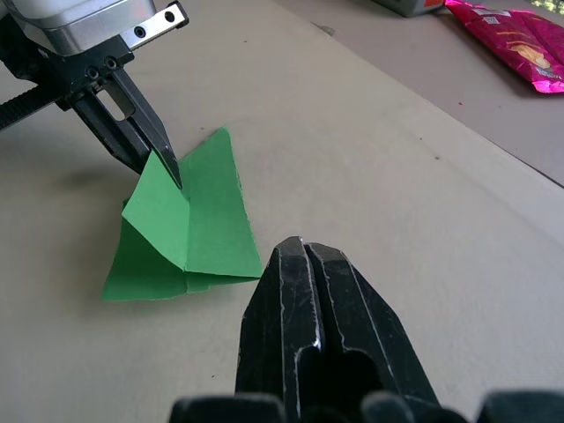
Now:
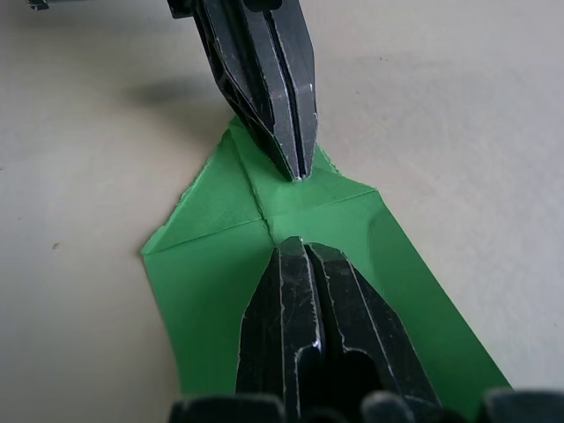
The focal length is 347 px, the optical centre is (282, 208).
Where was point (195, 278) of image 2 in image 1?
[93, 273]
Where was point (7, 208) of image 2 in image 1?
out of view
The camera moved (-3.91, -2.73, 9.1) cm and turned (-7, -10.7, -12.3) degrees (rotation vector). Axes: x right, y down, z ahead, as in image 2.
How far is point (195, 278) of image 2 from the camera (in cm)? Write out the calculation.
Match in image 1: (93, 273)
Lens distortion: small
Corrected for the turn = (93, 273) rotated by (7, 10.7, 12.3) degrees = (167, 195)
Parallax in y = 195 - 278 = -83 px
Pixels from centre = 195 - 208 = -13 px
Depth = (focal length * move down - pixels from centre * move ahead) / parallax = (347 * (-2.73) - (-13) * 9.1) / (-83) = (-947.31 - (-118.3)) / (-83) = -829.01 / (-83) = 10.0 cm
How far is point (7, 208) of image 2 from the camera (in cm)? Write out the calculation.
Match in image 1: out of view, so can't triangulate
Depth ~ 10.4 cm
